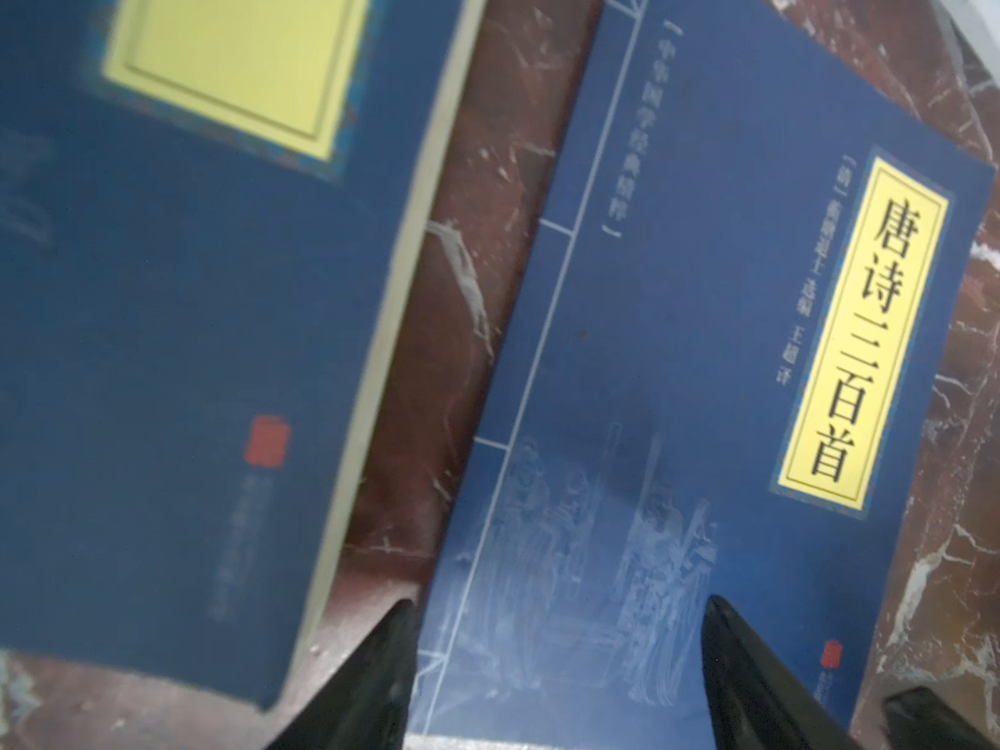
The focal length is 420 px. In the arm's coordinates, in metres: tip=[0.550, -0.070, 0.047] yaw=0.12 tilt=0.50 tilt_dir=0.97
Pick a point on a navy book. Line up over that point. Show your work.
Navy book: pixel (695, 448)
Going straight down, the gripper lands at: (542, 584)
Gap right in the picture ≈ 0.042 m
Gap up in the picture ≈ 0.029 m
Picture right, in the arm's axes = (cos(yaw), sin(yaw)) = (cos(0.12), sin(0.12)) = (0.993, 0.120)
Picture up, in the arm's axes = (-sin(yaw), cos(yaw)) = (-0.120, 0.993)
Move = gap right * picture right + gap up * picture up = 0.042 * (0.993, 0.120) + 0.029 * (-0.120, 0.993) = (0.038, 0.034) m
New position = tip + move = (0.550, -0.070) + (0.038, 0.034) = (0.588, -0.036) m
Length of the move = sqrt(0.038^2 + 0.034^2) = 0.051 m
Lined up already (within 0.02 m)? 0.051 >= 0.02, so no
